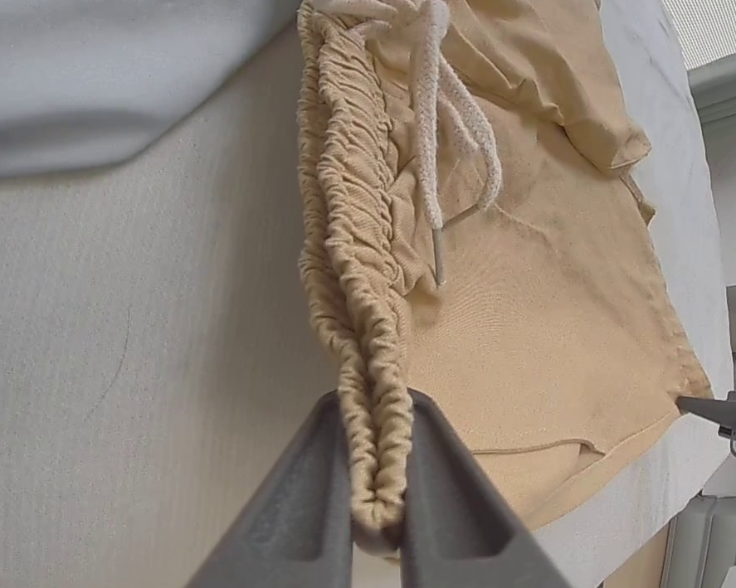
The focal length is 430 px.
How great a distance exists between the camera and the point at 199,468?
5.44 inches

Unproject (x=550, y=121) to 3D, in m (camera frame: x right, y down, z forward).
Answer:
(0.129, -0.115, 0.269)

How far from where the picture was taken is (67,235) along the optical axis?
0.367 feet

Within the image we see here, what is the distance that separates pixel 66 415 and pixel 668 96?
1.01 m

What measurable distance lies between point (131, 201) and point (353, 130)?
0.08 meters

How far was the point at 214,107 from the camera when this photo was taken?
0.14 metres

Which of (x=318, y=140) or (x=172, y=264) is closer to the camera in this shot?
(x=318, y=140)

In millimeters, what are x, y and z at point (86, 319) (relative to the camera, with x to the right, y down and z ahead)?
(-82, 11, 116)

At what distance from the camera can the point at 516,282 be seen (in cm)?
23.4

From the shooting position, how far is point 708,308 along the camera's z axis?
0.70 meters

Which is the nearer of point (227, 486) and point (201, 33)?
point (201, 33)

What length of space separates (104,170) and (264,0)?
90 mm

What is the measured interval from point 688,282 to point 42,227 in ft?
2.46

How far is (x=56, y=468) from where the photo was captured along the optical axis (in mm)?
110

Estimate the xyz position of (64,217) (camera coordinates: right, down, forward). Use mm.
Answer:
(-90, -18, 111)

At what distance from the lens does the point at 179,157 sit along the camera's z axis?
0.442 ft

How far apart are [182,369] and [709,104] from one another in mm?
2177

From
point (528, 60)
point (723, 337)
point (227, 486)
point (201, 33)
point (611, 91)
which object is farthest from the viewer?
point (723, 337)

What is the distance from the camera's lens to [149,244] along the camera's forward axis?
0.421ft

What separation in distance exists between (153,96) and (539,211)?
22.8 centimetres

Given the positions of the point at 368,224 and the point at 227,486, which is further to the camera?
the point at 227,486

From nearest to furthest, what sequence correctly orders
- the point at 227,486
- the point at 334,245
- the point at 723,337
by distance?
the point at 334,245 → the point at 227,486 → the point at 723,337

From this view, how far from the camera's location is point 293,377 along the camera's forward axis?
0.16 metres
